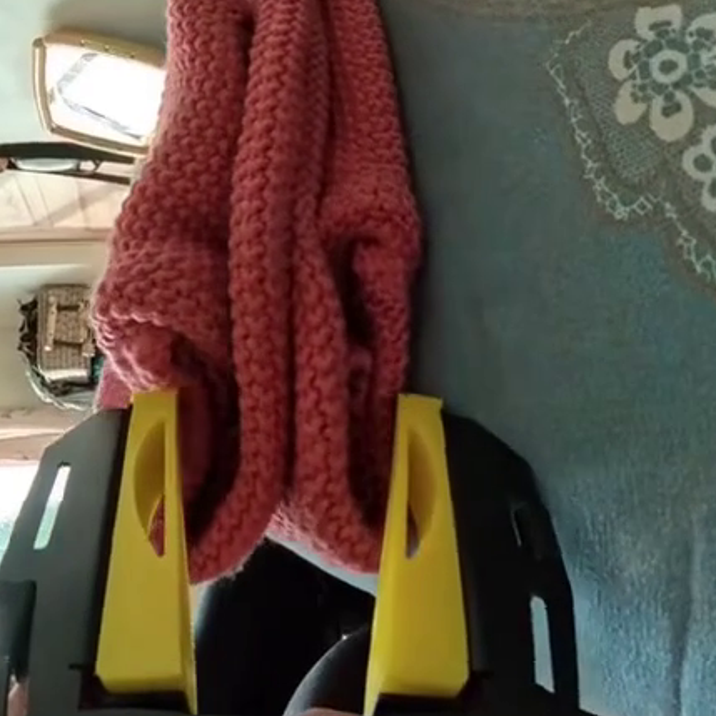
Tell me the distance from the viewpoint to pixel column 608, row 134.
That's 4.3 inches.
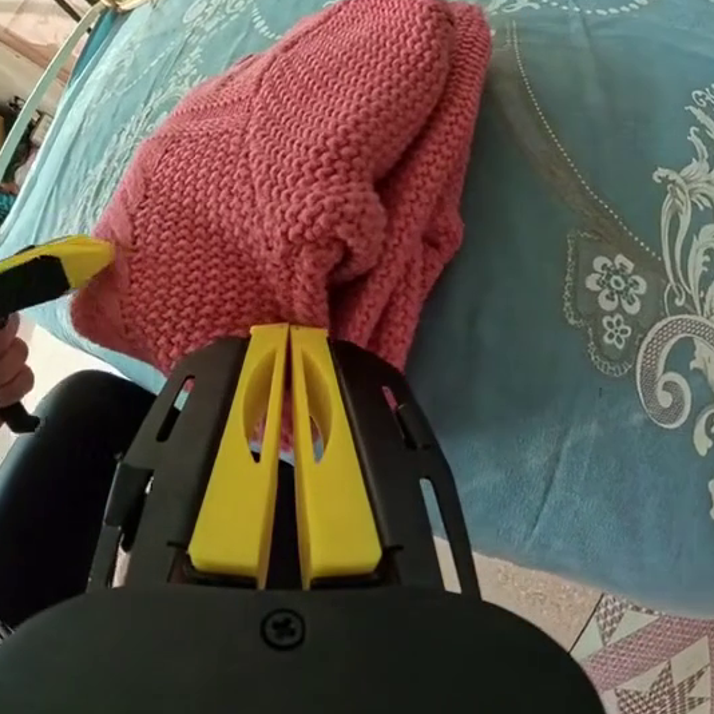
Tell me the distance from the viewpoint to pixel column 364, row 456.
That's 3.2 inches.
